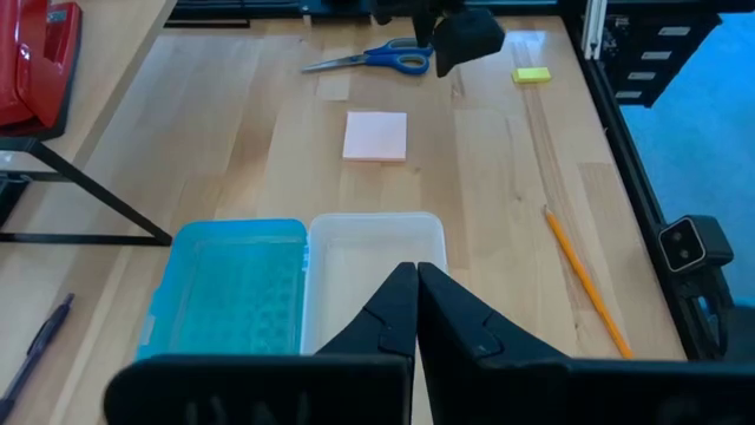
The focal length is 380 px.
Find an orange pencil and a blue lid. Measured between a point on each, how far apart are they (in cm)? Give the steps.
Orange pencil: at (559, 234), depth: about 40.6 cm
Blue lid: at (227, 306), depth: about 36.9 cm
Difference across the image: about 34.7 cm
Depth difference = 40.6 - 36.9 = 3.7 cm
Straight-line distance = sqrt(difference across the image^2 + depth difference^2) = sqrt(34.7^2 + 3.7^2) = 34.9 cm
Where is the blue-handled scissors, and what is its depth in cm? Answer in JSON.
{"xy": [399, 54], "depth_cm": 55.5}
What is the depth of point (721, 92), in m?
1.59
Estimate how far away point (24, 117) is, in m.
0.28
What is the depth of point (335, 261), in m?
0.39
